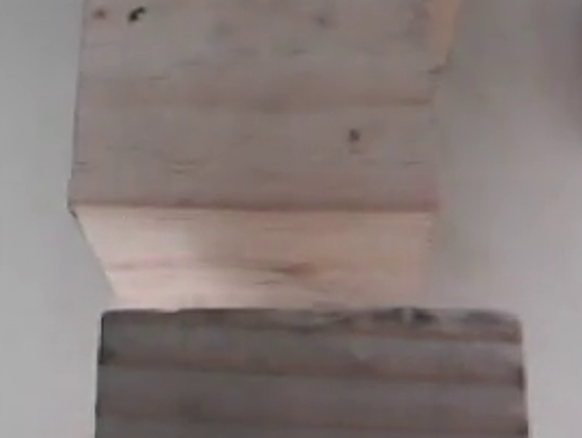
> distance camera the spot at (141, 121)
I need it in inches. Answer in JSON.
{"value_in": 6.9}
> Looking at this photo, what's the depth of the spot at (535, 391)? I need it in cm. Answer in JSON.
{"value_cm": 21.9}
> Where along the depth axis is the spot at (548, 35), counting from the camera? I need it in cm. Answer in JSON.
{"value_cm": 25.1}
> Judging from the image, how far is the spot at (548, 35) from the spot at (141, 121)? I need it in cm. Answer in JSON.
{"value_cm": 11.7}
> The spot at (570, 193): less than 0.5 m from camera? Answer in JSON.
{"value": true}
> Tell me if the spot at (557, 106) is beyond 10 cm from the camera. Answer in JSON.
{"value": true}
